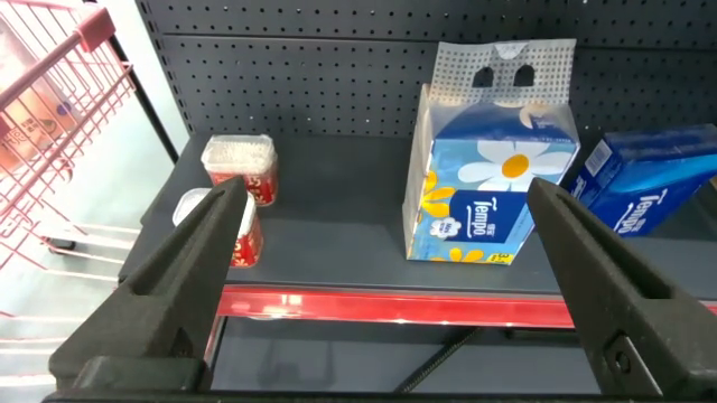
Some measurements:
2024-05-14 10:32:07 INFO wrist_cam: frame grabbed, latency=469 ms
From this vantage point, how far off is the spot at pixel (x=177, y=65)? The spot at pixel (x=177, y=65) sits 56.4cm from the camera.
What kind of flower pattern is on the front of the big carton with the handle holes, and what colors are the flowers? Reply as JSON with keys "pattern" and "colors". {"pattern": "daisy-like flowers", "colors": ["white", "yellow"]}
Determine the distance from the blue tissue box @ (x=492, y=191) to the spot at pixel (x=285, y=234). Going straight from the blue tissue box @ (x=492, y=191) to the spot at pixel (x=285, y=234) covers 27.3cm.
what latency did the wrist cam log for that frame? The log gives a latency of 469 ms.
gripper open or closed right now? Open, jaws spread apart
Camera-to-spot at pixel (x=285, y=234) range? The image puts the spot at pixel (x=285, y=234) at a depth of 50.3cm.
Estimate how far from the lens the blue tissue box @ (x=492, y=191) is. The range from the camera to the blue tissue box @ (x=492, y=191) is 37.7cm.
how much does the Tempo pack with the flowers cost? Can't tell, no readable price for it shows in the photo.
